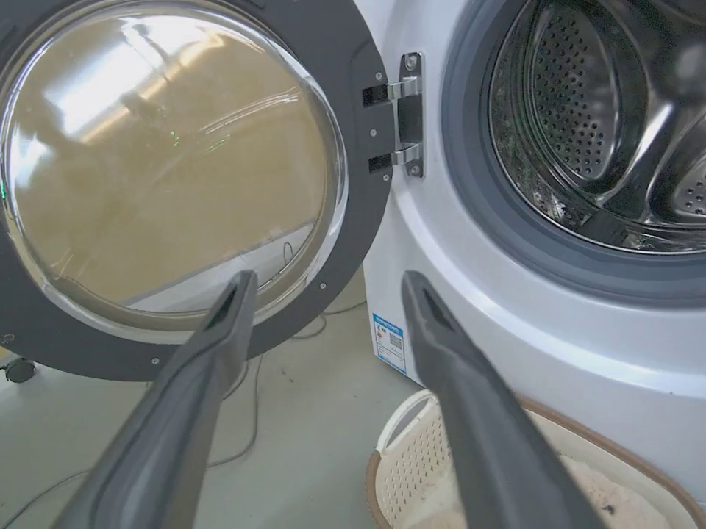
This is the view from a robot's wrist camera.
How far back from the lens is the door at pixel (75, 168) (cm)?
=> About 28 cm.
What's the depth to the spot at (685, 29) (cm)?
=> About 50 cm.
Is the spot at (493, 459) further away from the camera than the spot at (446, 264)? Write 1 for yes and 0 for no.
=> 0
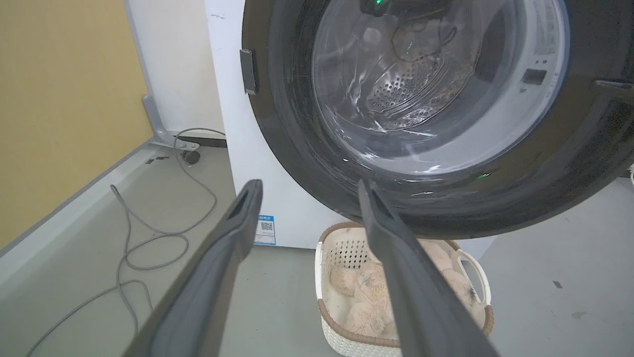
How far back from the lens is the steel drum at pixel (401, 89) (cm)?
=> About 43 cm.
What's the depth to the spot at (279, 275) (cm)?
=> About 61 cm.
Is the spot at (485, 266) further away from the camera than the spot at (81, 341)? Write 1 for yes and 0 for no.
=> 1
